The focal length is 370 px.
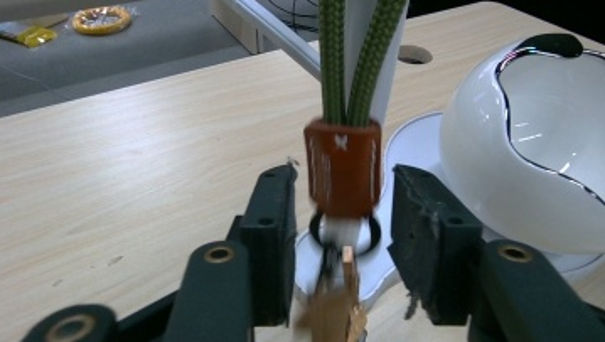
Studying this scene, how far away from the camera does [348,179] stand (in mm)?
93

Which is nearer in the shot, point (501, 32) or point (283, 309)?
point (283, 309)

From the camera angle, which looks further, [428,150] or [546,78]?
[428,150]

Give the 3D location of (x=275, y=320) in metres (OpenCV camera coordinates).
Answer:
(-0.006, 0.032, 0.078)

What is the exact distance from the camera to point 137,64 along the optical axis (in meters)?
1.60

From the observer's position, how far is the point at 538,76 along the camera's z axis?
236 millimetres

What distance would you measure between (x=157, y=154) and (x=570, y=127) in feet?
1.04

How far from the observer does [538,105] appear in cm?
25.1

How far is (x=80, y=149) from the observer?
30.5 cm

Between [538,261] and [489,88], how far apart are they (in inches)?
5.95

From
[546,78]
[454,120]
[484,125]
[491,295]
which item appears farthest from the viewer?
[546,78]

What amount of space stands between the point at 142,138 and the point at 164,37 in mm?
1679

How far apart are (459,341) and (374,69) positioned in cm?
17.8

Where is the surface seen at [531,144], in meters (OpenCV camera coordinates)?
(0.163, -0.019, 0.254)

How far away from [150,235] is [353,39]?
210 millimetres

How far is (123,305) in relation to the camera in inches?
8.32

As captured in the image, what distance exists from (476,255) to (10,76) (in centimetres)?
192.0

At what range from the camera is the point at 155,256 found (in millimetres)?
234

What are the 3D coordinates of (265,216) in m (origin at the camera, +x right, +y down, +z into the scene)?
(-0.008, 0.010, 0.078)

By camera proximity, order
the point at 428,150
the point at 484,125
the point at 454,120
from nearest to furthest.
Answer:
the point at 484,125 → the point at 454,120 → the point at 428,150

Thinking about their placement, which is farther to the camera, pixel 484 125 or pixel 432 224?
pixel 484 125

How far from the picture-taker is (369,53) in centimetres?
8.2

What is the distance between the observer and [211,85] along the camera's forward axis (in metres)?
0.38
